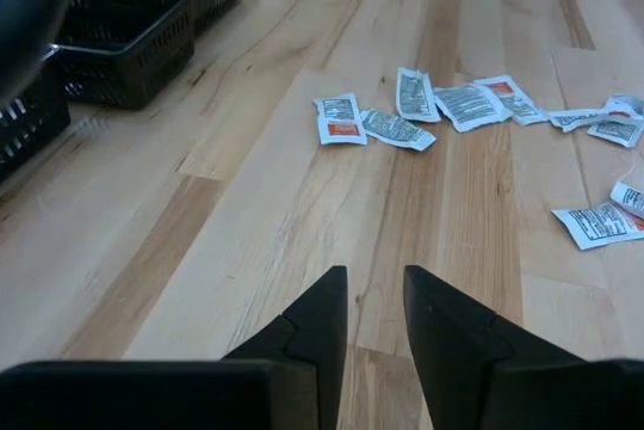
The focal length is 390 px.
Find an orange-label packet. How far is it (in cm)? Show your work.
Location: (338, 120)
Edge pixels: (317, 125), (361, 118)
Apparent size = sqrt((361 - 317)^2 + (125 - 118)^2) = 45 px
Real size: about 3.4 cm
Depth = focal length * real size / apparent size = 390 * 3.4 / 45 = 29.5 cm
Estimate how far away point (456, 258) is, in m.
0.21
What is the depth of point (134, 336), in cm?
17.9
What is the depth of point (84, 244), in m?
0.21
